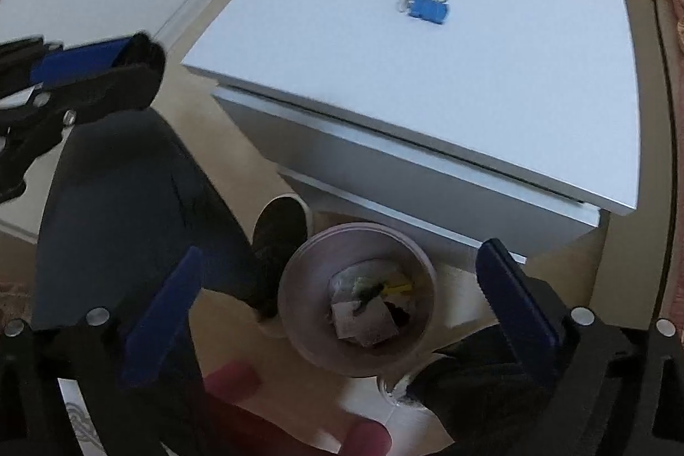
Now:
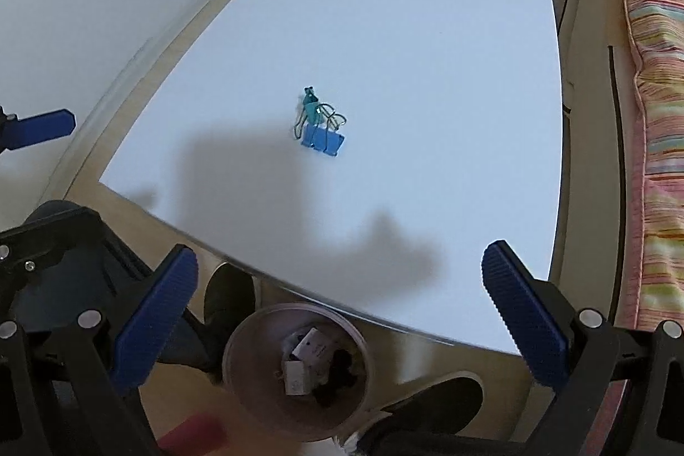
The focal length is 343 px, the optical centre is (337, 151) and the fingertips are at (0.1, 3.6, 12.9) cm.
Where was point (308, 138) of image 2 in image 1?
[416, 9]
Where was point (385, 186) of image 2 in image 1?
[492, 51]
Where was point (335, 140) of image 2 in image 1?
[442, 10]
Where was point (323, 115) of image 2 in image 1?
out of view
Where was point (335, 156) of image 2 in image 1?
[442, 25]
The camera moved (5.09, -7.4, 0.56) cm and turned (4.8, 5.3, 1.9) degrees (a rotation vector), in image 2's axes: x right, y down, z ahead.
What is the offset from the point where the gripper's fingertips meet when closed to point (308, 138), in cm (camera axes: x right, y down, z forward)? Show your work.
Same point in image 1: (416, 9)
Lens distortion: too large to triangulate
Estimated depth ≈ 23.2 cm
Right of the camera = (x − centre x) × depth ÷ focal length = (308 − 337) × 23.2 ÷ 343 = -2.0 cm
Down from the camera = (y − centre y) × depth ÷ focal length = (138 − 151) × 23.2 ÷ 343 = -0.9 cm
From the fingertips = (right, down, depth) − fingertips = (-2.0, -0.9, 23.2) − (0.1, 3.6, 12.9) = (-2.1, -4.5, 10.3) cm
Between the fingers? no
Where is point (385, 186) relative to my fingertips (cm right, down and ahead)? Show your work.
Same point in image 1: (492, 51)
Lens distortion: too large to triangulate
Estimated depth ≈ 21.3 cm
Right of the camera = (x − centre x) × depth ÷ focal length = (385 − 337) × 21.3 ÷ 343 = 3.0 cm
Down from the camera = (y − centre y) × depth ÷ focal length = (186 − 151) × 21.3 ÷ 343 = 2.2 cm
From the fingertips = (right, down, depth) − fingertips = (3.0, 2.2, 21.3) − (0.1, 3.6, 12.9) = (2.9, -1.4, 8.4) cm
Between the fingers? no
